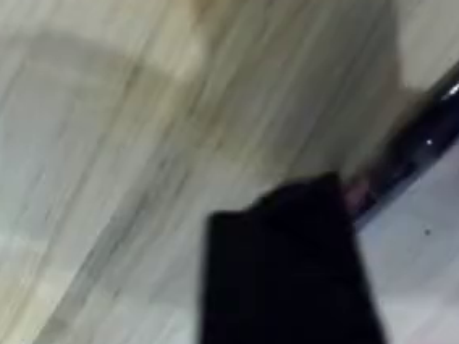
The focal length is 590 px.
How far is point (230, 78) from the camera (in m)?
0.182
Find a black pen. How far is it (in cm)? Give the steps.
Position in the image: (440, 130)
Opposite edges: (419, 108), (455, 145)
Size in pixels = √((455 − 419)² + (145 − 108)²) = 52 px
Actual size ≈ 1.7 cm
Depth = focal length × actual size ÷ size in pixels = 590 × 1.7 ÷ 52 = 19.3 cm
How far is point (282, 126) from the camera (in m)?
0.193
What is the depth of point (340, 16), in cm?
17.9
